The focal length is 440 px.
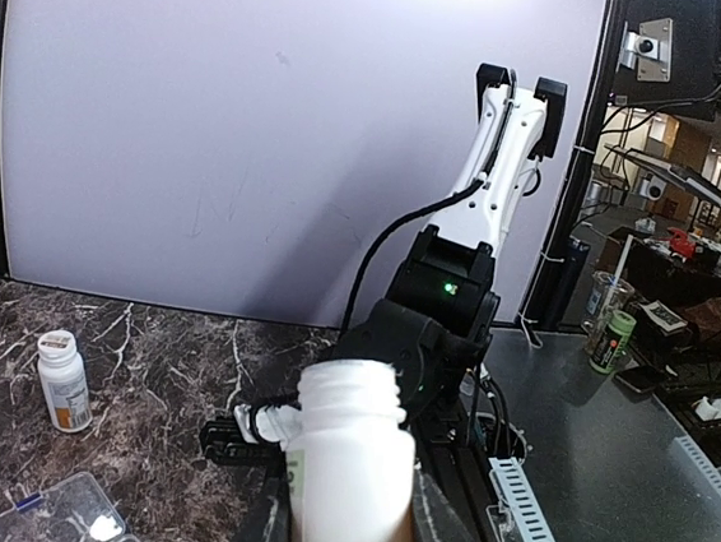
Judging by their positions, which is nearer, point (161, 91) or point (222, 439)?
point (222, 439)

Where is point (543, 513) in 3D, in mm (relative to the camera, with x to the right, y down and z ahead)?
(206, 269, 409)

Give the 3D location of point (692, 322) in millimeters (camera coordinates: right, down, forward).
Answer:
(2528, 395, 2657)

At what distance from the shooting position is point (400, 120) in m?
0.632

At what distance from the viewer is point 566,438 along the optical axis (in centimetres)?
53.4

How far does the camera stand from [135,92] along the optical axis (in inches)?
22.26

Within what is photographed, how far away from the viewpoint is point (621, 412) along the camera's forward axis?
60.4 centimetres

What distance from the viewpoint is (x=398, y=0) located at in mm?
553

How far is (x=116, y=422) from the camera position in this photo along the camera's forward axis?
40.9 centimetres

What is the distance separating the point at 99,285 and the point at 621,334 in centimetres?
92.7

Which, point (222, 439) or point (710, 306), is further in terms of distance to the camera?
point (710, 306)

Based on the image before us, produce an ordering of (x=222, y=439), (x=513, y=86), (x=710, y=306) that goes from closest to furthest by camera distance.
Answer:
(x=222, y=439)
(x=513, y=86)
(x=710, y=306)

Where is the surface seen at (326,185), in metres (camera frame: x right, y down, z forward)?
(-0.051, -0.131, 0.662)

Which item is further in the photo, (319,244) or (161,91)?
(319,244)

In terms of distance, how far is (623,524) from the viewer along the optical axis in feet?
1.296

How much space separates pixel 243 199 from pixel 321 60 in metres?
0.242

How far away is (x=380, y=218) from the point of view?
693mm

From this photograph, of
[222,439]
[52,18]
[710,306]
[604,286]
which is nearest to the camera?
[222,439]

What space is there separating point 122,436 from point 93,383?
0.097m

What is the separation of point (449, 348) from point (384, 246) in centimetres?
42.8

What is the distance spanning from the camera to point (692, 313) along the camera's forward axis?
2.748 metres

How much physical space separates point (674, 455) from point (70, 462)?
799mm

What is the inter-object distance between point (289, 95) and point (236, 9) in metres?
0.154
